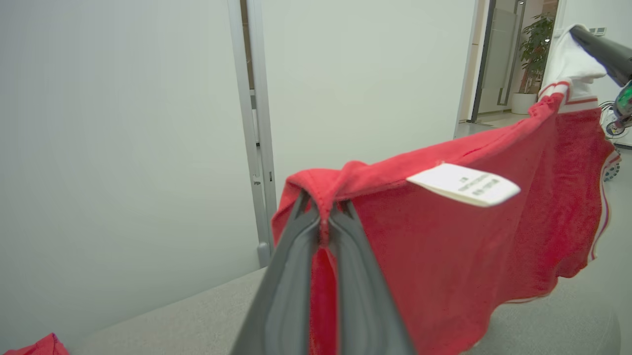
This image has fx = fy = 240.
Checking: how far is the surface at (x=117, y=239) from my camera right now?
a: 0.407 m
b: 0.264 m
c: 0.628 m
Answer:
c
Answer this for the image: the surface at (x=81, y=78) closer to the camera than the surface at (x=188, y=248)?
a: Yes
b: No
Answer:
a
Could you work out the distance between the surface at (x=452, y=75) and the surface at (x=89, y=160)?
a: 0.289 m
b: 0.480 m
c: 1.320 m
d: 0.796 m
Answer:
c
Depth estimate for the surface at (x=452, y=75), please.
a: 0.398 m
b: 0.650 m
c: 0.244 m
d: 1.059 m
Answer:
d
Which is closer: the surface at (x=221, y=301), the surface at (x=396, y=45)?
a: the surface at (x=221, y=301)
b: the surface at (x=396, y=45)
Answer:
a
What's the camera's distance to the surface at (x=89, y=160)?
a: 0.976 m
b: 1.712 m
c: 0.556 m
d: 0.317 m
Answer:
c
